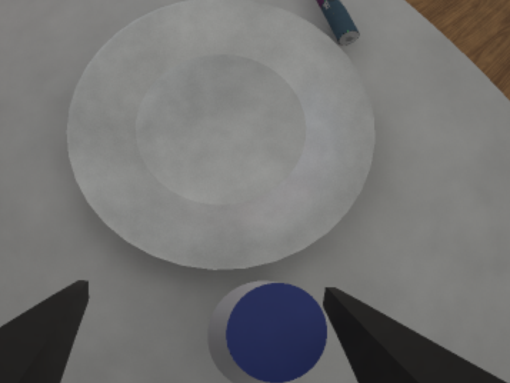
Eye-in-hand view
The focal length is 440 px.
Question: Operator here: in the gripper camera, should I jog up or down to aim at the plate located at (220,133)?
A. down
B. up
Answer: B. up

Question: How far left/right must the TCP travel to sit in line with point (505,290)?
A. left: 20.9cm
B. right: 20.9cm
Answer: B. right: 20.9cm

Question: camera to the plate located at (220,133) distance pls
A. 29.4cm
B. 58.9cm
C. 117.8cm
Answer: A. 29.4cm

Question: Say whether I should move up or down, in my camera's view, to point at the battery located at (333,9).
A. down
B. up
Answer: B. up

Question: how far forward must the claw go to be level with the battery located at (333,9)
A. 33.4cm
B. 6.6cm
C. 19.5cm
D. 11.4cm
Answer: C. 19.5cm

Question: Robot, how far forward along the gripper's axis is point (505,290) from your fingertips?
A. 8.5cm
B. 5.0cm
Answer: A. 8.5cm

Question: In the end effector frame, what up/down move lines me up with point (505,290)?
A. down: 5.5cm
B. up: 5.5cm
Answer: A. down: 5.5cm

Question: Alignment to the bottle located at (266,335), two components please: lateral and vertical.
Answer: right: 1.6cm and down: 0.0cm

